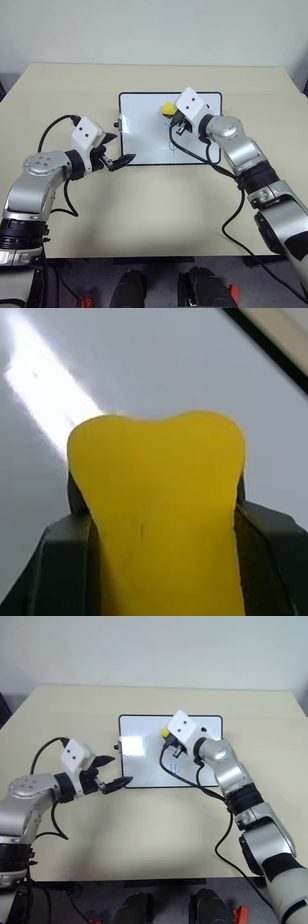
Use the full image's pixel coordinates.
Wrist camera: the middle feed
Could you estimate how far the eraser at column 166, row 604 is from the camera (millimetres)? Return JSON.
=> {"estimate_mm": 88}
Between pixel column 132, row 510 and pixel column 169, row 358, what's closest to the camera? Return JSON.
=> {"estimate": "pixel column 132, row 510"}
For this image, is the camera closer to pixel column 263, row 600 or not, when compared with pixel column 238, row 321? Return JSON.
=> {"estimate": true}
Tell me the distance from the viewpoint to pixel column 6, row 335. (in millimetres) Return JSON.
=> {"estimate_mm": 153}
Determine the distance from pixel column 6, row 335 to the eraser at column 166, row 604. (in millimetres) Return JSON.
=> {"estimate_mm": 98}
